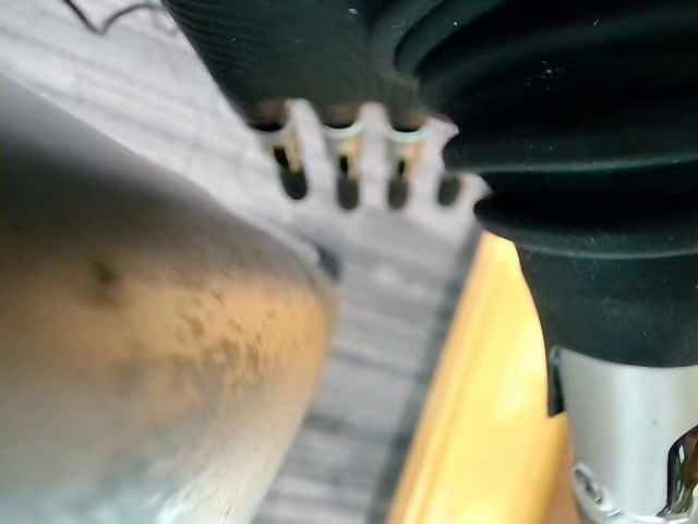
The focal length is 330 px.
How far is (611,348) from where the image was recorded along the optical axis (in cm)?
6.9

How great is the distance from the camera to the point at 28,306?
0.239 feet

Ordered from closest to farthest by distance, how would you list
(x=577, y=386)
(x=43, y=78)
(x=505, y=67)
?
(x=505, y=67) < (x=577, y=386) < (x=43, y=78)

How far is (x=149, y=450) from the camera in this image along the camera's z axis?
0.312 feet

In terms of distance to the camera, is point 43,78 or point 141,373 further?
point 43,78

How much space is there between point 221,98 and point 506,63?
0.56 meters

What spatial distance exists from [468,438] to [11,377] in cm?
43.1

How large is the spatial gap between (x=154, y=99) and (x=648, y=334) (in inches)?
24.58

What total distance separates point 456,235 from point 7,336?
0.58 m

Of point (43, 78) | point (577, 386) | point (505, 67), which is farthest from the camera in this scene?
point (43, 78)

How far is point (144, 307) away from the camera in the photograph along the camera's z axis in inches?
3.91

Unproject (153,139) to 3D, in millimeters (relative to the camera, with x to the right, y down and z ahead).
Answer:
(-310, -200, 495)

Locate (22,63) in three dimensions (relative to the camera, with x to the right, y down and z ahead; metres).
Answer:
(-0.484, -0.298, 0.458)

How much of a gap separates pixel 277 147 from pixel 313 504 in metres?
0.62

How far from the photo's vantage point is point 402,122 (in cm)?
11.7

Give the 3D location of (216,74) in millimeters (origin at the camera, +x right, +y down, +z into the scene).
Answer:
(-40, -55, 92)

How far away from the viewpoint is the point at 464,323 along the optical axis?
0.41 metres

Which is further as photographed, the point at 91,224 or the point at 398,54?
the point at 91,224

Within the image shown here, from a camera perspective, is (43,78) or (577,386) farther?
(43,78)

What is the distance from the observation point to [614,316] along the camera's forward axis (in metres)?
0.07

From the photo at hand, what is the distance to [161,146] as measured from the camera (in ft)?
1.63

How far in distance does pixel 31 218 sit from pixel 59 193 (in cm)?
2.2

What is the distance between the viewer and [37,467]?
0.07 metres
